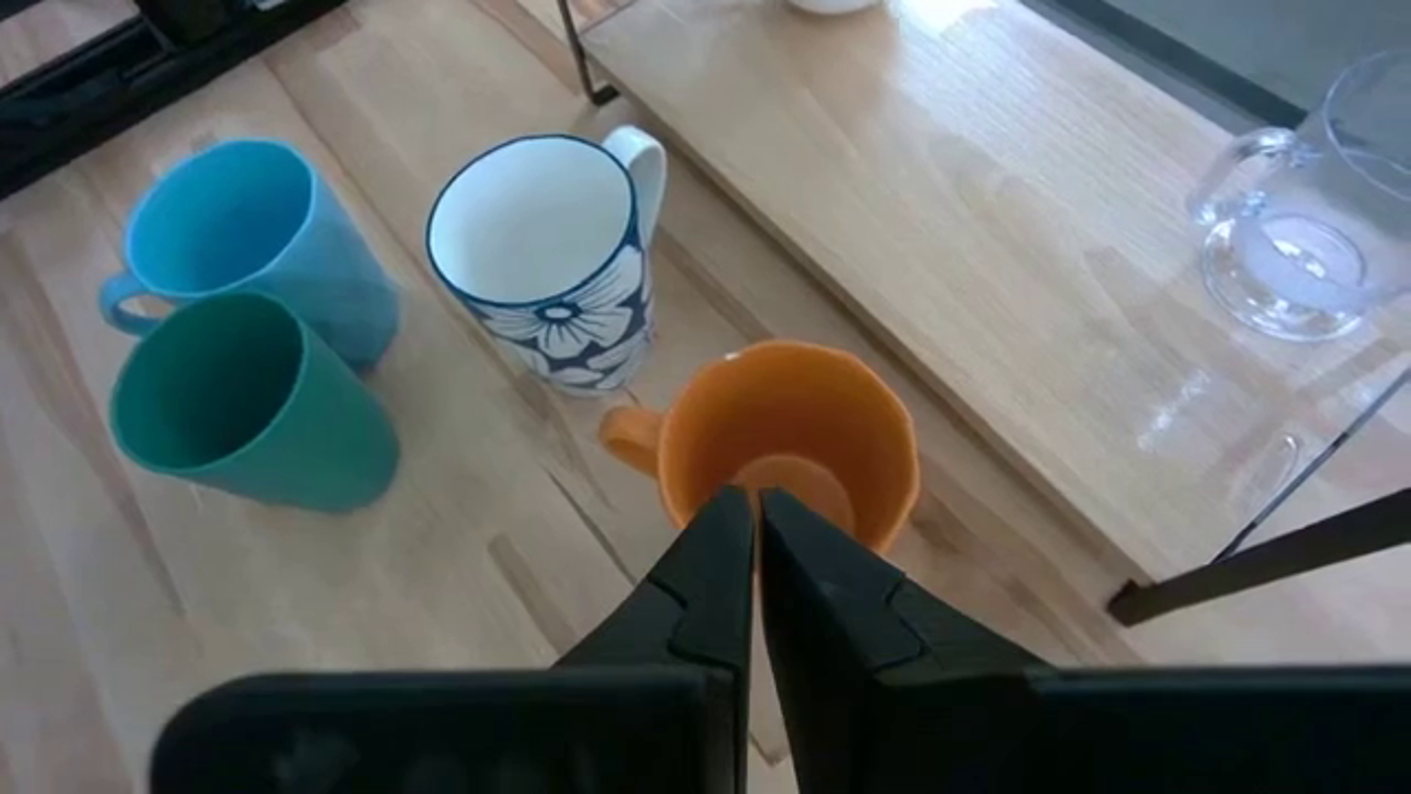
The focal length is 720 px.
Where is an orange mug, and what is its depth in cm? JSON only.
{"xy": [788, 451], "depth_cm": 33.1}
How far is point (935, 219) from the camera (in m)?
0.337
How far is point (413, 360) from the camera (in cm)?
38.6
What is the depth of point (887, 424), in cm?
25.3
